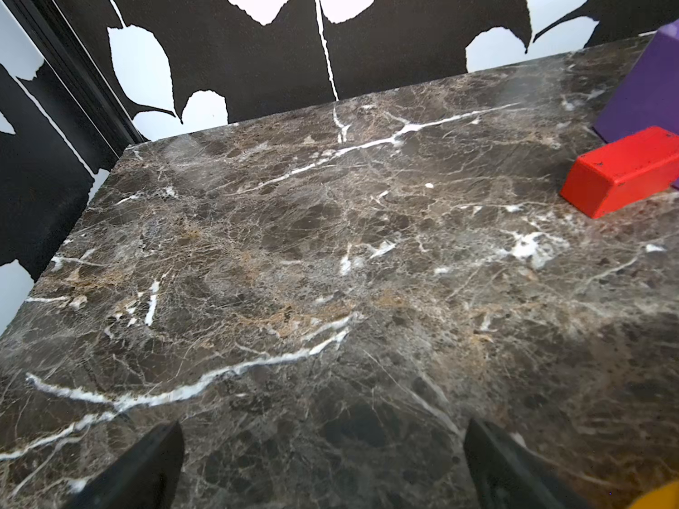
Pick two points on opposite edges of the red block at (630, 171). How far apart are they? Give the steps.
Physical size ≈ 3.8 cm
Edges: (618, 140), (642, 198)
Size in pixels = sqrt((642 - 618)^2 + (198 - 140)^2) = 63 px
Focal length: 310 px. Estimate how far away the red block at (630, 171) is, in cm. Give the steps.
Depth = focal length * physical size / size in pixels = 310 * 3.8 / 63 = 18.7 cm
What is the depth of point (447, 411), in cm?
14.8
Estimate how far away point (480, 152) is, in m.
0.257
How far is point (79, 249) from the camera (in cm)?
29.0
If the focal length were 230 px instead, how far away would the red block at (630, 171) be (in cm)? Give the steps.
Depth = focal length * physical size / size in pixels = 230 * 3.8 / 63 = 13.9 cm
